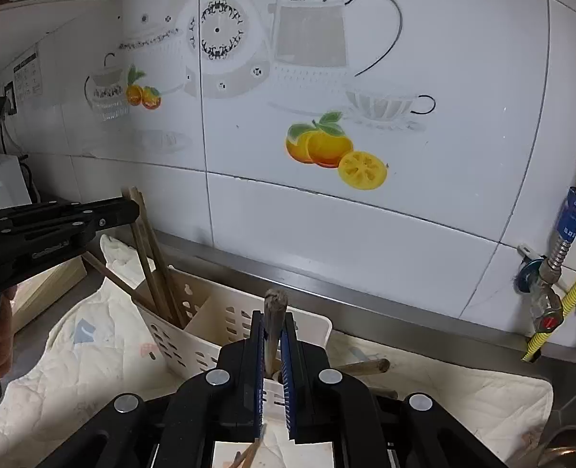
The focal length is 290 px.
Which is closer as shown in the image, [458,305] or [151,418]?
[151,418]

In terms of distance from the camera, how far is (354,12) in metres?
0.190

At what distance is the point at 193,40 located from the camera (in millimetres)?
250

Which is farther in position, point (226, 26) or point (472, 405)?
point (472, 405)

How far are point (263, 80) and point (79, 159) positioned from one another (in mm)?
393

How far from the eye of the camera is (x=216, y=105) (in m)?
0.283

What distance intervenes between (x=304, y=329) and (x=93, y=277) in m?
0.451

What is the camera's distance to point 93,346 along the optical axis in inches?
13.58

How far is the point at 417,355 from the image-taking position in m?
0.313

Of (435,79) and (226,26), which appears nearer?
(435,79)

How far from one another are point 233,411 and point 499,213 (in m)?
0.279

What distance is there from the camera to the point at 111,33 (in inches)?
10.58

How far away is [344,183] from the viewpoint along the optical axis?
0.917 feet

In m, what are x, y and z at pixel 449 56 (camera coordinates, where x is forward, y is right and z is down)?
(0.181, 0.134, -0.145)

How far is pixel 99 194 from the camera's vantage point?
0.445 meters

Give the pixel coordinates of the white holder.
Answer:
[192,347]

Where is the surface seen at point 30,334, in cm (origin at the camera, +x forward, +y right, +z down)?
(34.6, -45.2, 17.3)

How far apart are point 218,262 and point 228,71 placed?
0.232m
